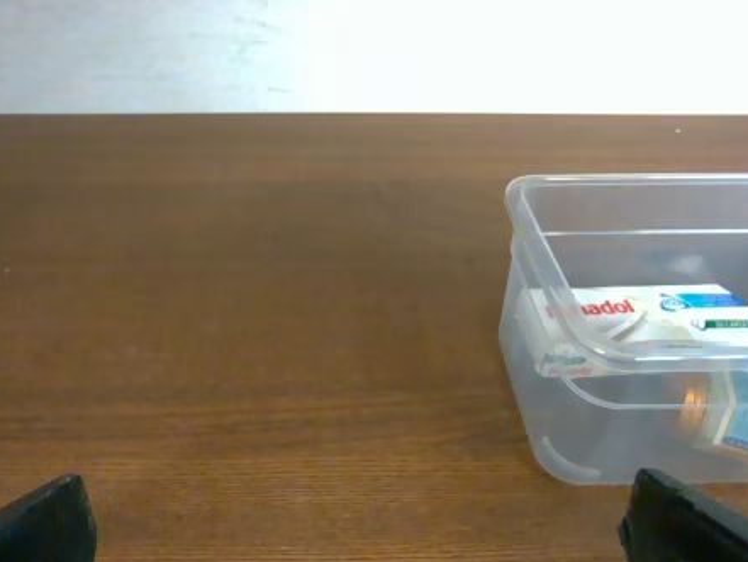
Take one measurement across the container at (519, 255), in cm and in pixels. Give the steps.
Real size: about 15.9 cm
Edges: (701, 173), (704, 482)
Size in the image = sqrt((704 - 701)^2 + (482 - 173)^2) = 309 px
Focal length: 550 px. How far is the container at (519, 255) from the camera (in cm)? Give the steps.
Depth = focal length * real size / size in the image = 550 * 15.9 / 309 = 28.3 cm
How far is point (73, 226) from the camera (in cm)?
41.5
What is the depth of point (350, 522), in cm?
24.6
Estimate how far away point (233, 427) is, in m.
0.283
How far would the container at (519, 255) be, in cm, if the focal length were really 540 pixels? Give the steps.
Depth = focal length * real size / size in the image = 540 * 15.9 / 309 = 27.8 cm
